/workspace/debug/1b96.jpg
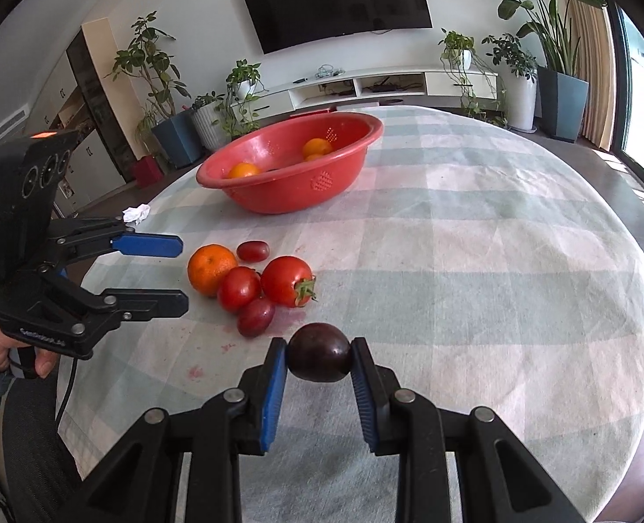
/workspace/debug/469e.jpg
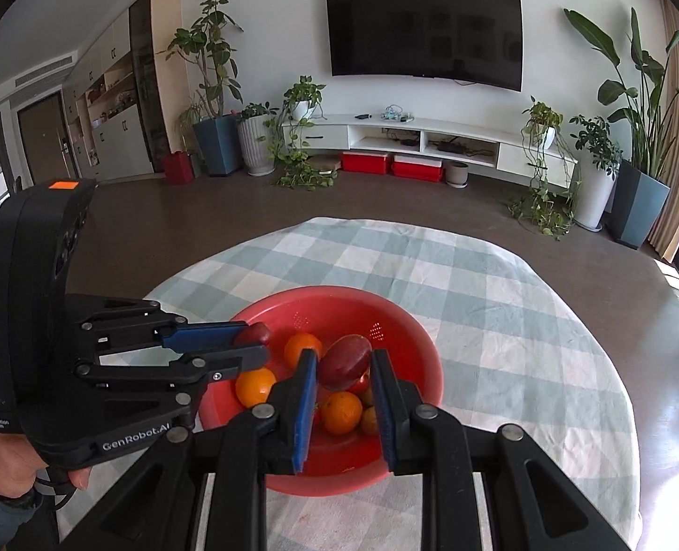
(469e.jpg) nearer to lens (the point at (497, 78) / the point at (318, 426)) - the point at (318, 426)
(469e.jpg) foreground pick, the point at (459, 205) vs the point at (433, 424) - the point at (433, 424)
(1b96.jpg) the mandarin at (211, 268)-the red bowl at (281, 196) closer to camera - the mandarin
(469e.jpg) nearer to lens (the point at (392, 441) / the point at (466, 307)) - the point at (392, 441)
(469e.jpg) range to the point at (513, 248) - 125.3 cm
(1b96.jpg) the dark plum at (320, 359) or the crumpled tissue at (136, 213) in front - the dark plum
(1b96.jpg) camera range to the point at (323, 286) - 18.0 cm
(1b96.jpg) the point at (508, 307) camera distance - 13.2 cm
